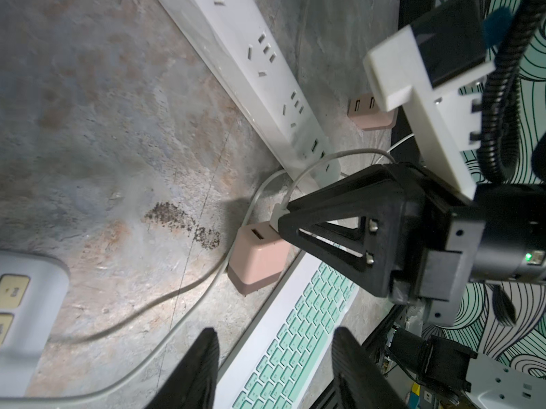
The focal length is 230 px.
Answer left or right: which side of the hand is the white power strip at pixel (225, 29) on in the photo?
left

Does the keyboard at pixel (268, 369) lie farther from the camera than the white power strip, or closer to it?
farther

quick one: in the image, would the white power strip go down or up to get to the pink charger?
down

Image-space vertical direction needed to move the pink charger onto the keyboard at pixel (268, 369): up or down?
down

